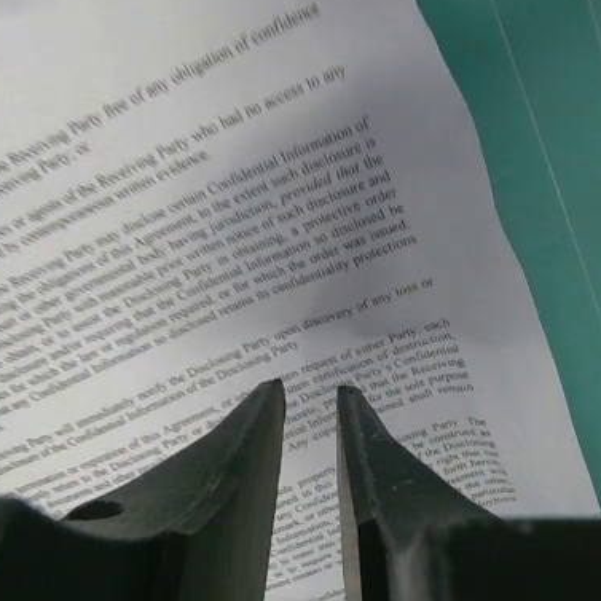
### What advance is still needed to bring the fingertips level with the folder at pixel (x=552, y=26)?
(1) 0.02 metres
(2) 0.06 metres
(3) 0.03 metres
2

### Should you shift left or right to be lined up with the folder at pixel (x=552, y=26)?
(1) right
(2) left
1

